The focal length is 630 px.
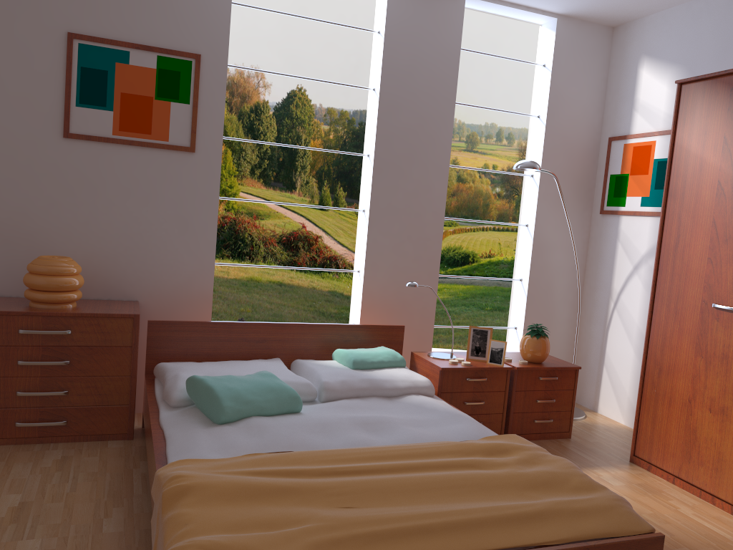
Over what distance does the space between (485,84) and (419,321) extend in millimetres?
2961

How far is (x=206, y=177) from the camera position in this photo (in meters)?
3.47

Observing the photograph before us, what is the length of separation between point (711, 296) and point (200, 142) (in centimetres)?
268

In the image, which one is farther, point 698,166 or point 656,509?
point 698,166

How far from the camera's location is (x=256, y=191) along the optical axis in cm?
566

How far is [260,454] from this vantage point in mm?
2190

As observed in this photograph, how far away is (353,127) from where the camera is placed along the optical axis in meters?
5.85

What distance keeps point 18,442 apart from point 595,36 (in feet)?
13.6

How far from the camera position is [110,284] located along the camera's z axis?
3356mm

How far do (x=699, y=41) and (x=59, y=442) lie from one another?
403 centimetres

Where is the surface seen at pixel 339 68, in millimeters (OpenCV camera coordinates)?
(-244, -1875, 5764)

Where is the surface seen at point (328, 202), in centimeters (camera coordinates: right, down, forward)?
(-35, -67, 587)

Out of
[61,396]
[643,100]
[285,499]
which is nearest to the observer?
[285,499]

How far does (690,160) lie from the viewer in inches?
123

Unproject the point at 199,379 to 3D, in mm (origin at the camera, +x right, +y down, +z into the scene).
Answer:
(-693, 435, 2632)

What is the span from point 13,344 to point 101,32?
1595 mm

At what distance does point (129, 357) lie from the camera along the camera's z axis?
3043mm

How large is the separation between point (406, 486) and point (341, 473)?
22 cm

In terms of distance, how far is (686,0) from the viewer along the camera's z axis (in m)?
3.72

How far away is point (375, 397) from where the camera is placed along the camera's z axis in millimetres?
3055

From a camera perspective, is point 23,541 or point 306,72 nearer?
point 23,541

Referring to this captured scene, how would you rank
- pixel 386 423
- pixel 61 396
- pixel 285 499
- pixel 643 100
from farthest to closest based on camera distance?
1. pixel 643 100
2. pixel 61 396
3. pixel 386 423
4. pixel 285 499

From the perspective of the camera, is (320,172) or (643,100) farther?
(320,172)
